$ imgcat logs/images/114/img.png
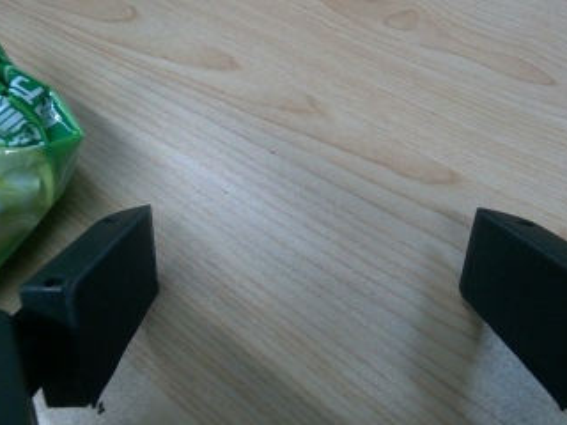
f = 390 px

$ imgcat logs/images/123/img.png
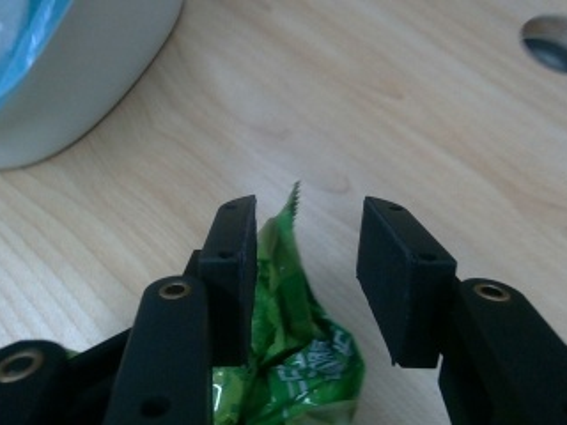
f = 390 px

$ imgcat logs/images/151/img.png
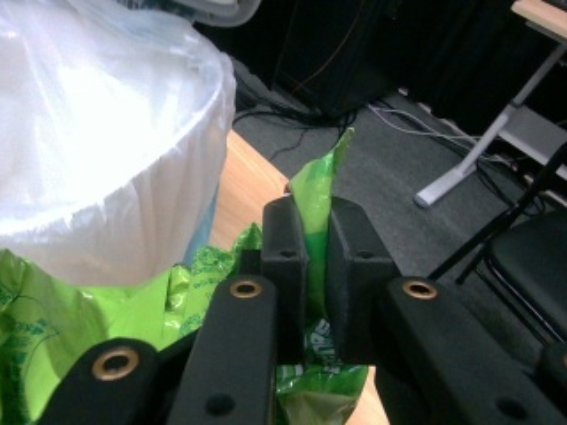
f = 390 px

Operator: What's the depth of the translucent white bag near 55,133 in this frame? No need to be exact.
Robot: 30 cm
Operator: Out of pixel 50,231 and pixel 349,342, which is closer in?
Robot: Pixel 349,342
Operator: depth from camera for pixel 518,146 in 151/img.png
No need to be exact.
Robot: 162 cm
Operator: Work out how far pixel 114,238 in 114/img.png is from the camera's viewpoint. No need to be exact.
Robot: 7 cm
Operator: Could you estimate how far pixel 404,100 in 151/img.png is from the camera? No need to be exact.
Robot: 217 cm
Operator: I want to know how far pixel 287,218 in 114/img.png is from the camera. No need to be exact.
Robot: 11 cm
